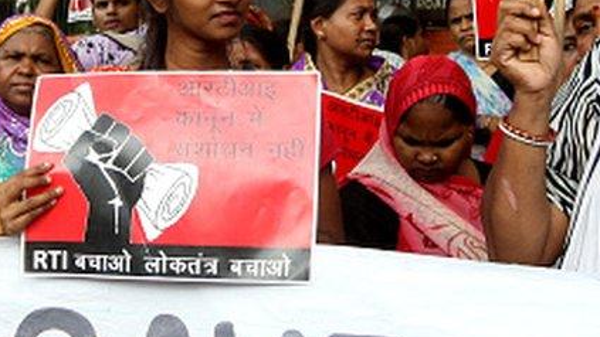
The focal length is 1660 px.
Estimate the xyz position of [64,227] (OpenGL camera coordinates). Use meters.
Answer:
(-0.42, -0.11, -3.01)

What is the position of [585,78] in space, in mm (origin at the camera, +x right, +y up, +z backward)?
(506, 160, -2925)

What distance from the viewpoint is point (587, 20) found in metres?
4.56

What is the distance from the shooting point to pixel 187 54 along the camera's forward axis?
3531 mm

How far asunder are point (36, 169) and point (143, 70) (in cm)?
58

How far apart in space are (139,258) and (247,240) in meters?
0.20

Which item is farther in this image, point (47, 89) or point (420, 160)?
point (420, 160)

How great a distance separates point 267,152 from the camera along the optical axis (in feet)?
9.64

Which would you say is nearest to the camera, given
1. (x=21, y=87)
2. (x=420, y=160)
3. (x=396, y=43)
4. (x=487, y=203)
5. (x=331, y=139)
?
(x=487, y=203)

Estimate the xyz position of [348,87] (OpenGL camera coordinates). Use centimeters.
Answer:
(18, 31, -620)

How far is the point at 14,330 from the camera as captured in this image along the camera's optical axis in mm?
3146

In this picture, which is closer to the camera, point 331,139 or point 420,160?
point 331,139

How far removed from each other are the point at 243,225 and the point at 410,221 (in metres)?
1.40

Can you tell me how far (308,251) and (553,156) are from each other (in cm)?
47

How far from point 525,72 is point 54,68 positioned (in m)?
2.77

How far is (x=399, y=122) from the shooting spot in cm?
439

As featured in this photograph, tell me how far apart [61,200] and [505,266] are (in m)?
0.80

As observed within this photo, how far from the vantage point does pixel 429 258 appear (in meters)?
2.94

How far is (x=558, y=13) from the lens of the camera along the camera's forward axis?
3.58 meters

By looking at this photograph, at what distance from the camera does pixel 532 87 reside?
2.83 m

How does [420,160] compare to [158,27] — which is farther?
[420,160]

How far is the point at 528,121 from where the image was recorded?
9.29ft

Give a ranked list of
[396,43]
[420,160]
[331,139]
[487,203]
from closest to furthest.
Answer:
[487,203], [331,139], [420,160], [396,43]
